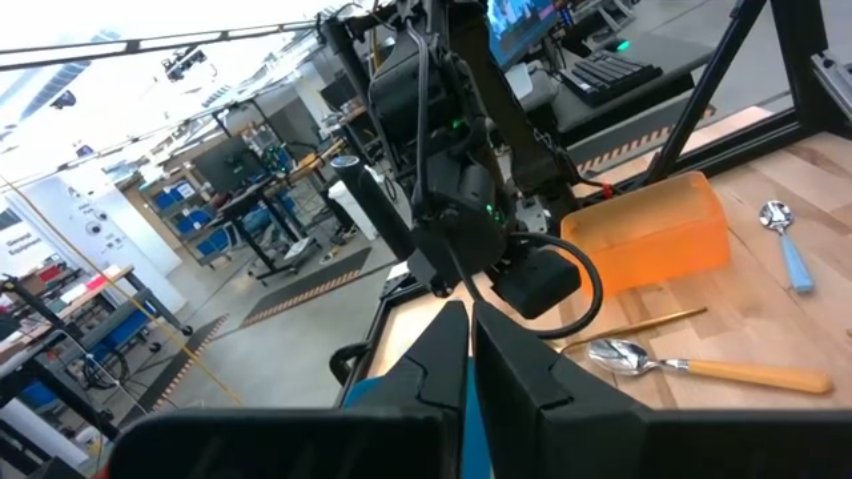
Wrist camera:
> Am I, at my fingertips, closer than 0.2 m to the spoon seen at (619,354)?
nope
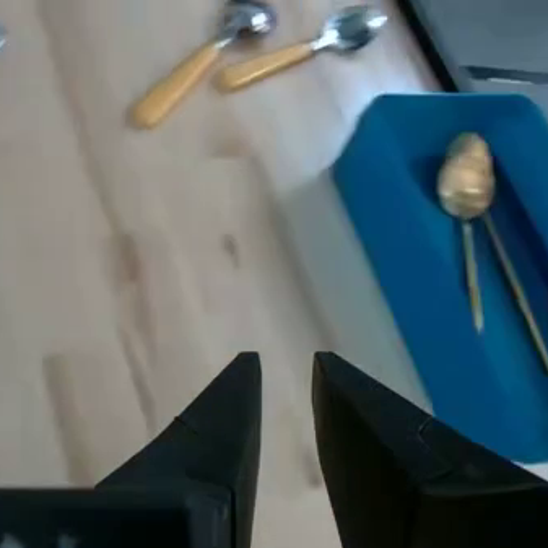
> Am I, at my fingertips, closer than 0.2 m to the spoon seen at (353,26)?
nope
